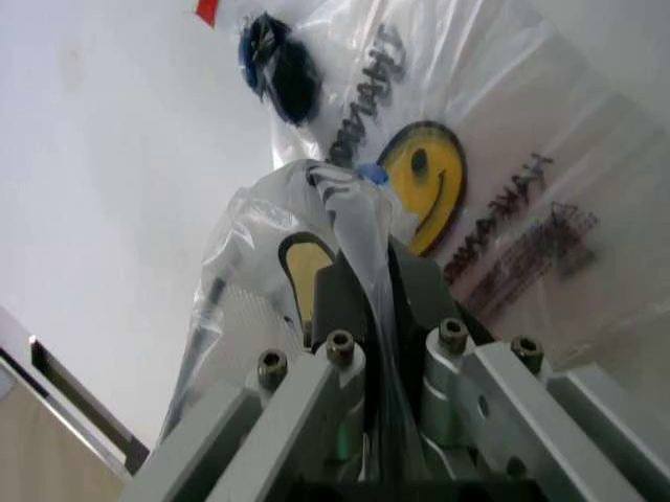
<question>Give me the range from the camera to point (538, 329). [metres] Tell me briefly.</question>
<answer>The z-distance from the camera to point (538, 329) is 0.330 metres.</answer>
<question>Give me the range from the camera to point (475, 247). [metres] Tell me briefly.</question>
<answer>The z-distance from the camera to point (475, 247) is 0.336 metres.</answer>
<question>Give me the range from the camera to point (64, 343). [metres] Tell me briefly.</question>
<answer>The z-distance from the camera to point (64, 343) is 0.751 metres.</answer>
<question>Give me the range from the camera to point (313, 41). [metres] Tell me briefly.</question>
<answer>The z-distance from the camera to point (313, 41) is 0.331 metres.</answer>
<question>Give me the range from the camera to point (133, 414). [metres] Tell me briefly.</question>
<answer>The z-distance from the camera to point (133, 414) is 0.759 metres.</answer>
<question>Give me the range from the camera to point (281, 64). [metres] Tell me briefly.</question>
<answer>The z-distance from the camera to point (281, 64) is 0.333 metres.</answer>
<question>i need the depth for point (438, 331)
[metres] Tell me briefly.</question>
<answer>Point (438, 331) lies at roughly 0.094 metres from the camera.</answer>
